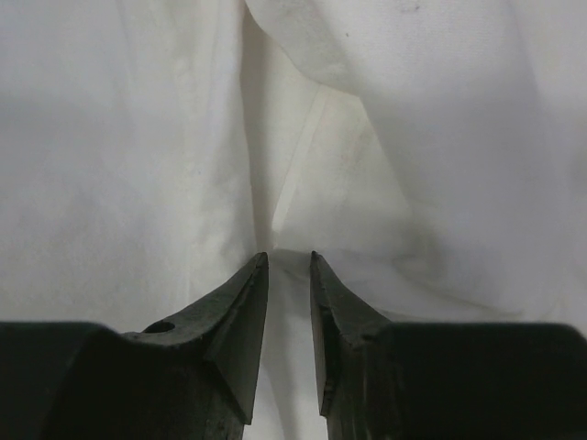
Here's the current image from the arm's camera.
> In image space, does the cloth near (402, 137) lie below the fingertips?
no
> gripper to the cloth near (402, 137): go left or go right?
right
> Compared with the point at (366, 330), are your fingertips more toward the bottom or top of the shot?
top
